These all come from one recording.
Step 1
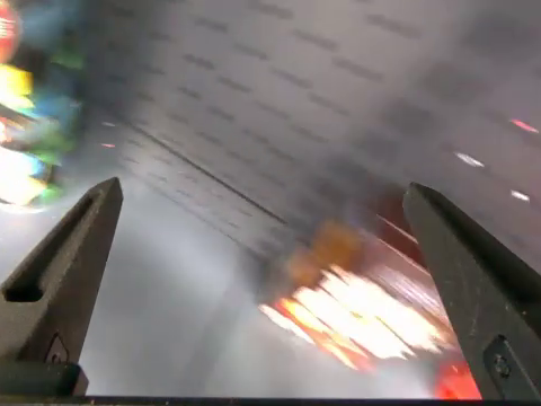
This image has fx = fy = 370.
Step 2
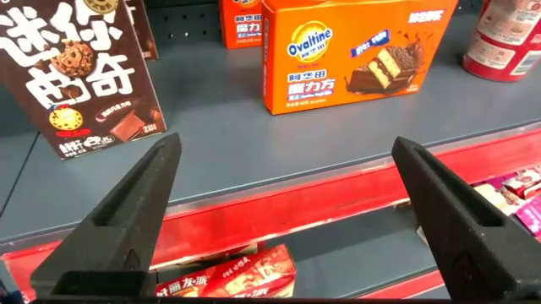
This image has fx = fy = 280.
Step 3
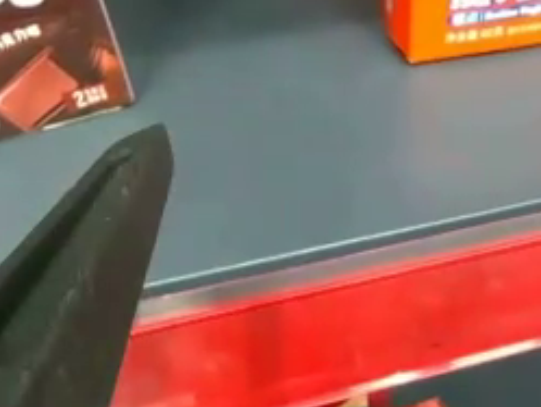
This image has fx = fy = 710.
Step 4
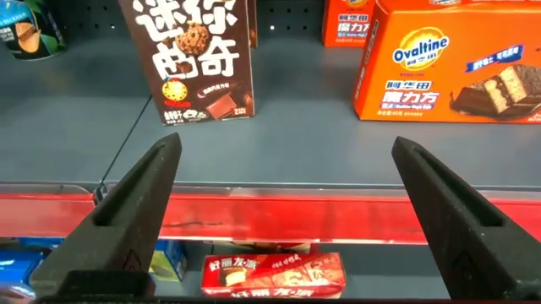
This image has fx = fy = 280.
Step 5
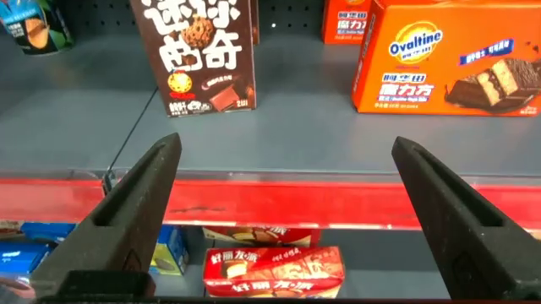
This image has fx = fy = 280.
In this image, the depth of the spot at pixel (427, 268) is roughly 60.0 cm.
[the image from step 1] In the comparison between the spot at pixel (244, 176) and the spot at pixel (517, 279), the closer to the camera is the spot at pixel (517, 279).
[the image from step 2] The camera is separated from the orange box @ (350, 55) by 26.6 cm.
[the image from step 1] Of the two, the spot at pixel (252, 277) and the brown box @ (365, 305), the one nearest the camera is the brown box @ (365, 305).
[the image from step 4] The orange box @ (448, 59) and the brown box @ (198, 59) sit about 20.8 cm from each other.
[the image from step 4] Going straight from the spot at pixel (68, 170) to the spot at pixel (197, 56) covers 14.8 cm.
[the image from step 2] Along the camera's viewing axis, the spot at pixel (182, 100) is 30.9 cm out.
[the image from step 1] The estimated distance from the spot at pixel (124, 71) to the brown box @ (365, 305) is 21.5 cm.
